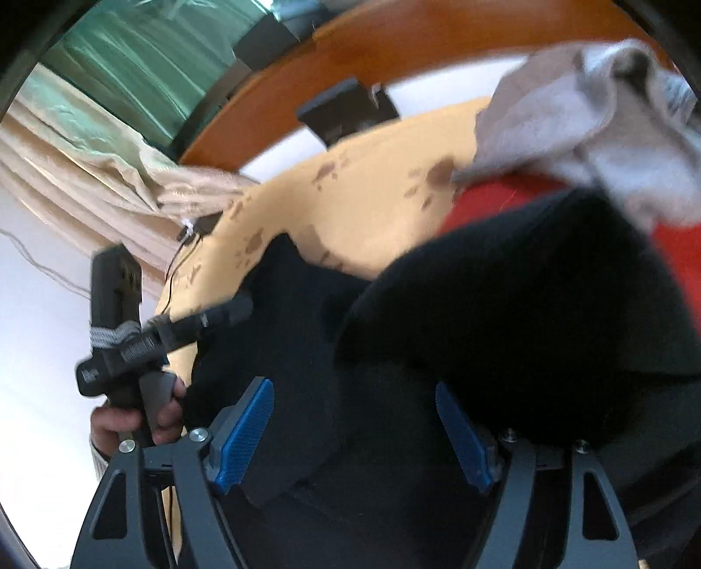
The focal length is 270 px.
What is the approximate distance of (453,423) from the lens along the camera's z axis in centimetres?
9.5

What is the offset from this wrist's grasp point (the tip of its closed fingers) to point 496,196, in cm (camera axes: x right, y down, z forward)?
(8.4, -10.3, 0.7)

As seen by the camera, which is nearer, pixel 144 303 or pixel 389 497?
pixel 389 497

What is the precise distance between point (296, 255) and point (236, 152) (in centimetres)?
32.6

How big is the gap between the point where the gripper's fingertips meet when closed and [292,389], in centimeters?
7.0

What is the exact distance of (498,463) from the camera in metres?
0.063

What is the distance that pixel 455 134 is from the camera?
216 mm

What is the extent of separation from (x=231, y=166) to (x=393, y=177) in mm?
374

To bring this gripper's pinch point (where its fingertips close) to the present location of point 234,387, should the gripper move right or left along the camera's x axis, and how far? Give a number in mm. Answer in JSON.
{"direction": "left", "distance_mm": 102}

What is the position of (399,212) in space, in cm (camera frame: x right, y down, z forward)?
(3.8, -8.0, 21.5)

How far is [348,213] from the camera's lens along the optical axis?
0.253 m

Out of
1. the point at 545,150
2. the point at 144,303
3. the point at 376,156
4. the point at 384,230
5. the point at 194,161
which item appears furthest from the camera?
the point at 144,303

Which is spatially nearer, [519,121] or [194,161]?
[519,121]

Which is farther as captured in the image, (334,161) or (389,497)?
(334,161)

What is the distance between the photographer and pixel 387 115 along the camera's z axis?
278 millimetres

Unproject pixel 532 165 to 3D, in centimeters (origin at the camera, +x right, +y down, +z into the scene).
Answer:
(10.1, -8.0, 11.4)

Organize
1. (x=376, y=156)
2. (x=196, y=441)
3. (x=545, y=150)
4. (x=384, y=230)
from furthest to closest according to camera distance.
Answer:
1. (x=376, y=156)
2. (x=384, y=230)
3. (x=545, y=150)
4. (x=196, y=441)

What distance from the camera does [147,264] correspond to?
0.779 m

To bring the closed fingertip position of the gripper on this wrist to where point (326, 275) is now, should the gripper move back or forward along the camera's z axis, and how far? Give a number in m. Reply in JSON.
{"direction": "forward", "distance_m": 0.079}

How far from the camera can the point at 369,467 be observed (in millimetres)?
129

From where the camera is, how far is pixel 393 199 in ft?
0.743

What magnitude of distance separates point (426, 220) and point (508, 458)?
0.573 ft

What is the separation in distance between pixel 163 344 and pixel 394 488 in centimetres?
15.9

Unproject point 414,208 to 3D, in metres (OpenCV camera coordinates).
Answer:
(0.049, -0.081, 0.208)

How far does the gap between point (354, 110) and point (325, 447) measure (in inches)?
13.93

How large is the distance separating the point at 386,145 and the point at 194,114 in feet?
1.550

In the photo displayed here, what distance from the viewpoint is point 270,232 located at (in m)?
0.336
